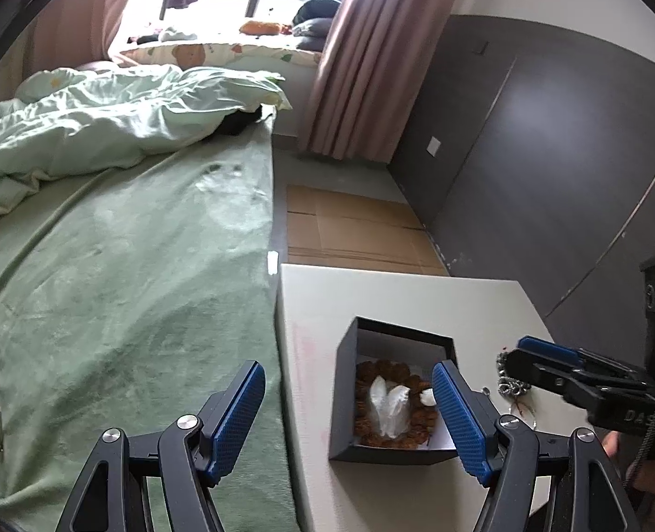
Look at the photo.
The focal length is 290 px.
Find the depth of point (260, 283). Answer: 32.9 cm
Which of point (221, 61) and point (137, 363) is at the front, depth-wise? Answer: point (137, 363)
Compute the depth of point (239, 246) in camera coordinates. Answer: 35.9 cm
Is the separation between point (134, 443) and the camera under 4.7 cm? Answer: no
